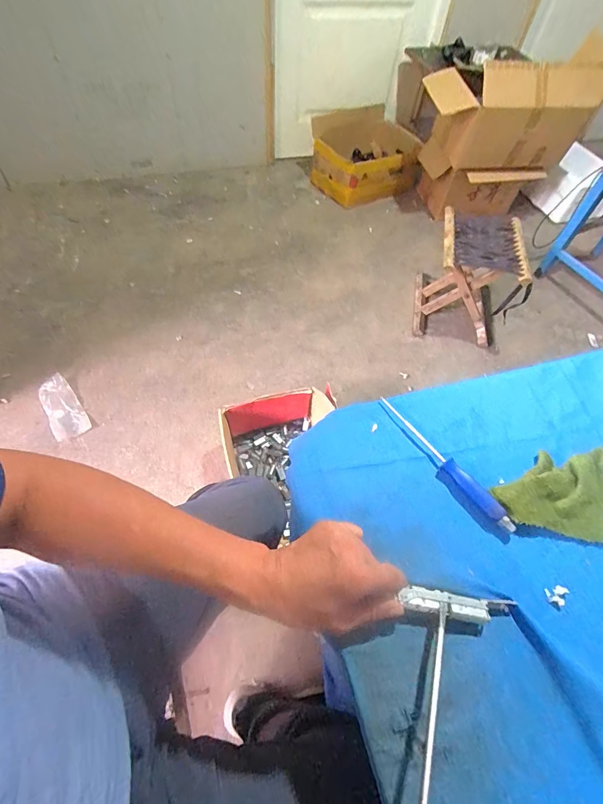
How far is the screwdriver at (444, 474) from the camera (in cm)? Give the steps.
Edges: (381, 404), (515, 525)
Actual span across the line of sight: about 19.7 cm
Apparent span = sqrt((515 - 381)^2 + (525 - 404)^2) = 181 px
Focal length: about 380 px
Distance from the camera = focal length * actual span / apparent span = 380 * 19.7 / 181 = 41.4 cm
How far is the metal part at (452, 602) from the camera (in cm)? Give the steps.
Edges: (398, 597), (509, 614)
Actual span across the line of sight: about 10.0 cm
Apparent span = sqrt((509 - 398)^2 + (614 - 597)^2) = 112 px
Distance from the camera = focal length * actual span / apparent span = 380 * 10.0 / 112 = 33.9 cm
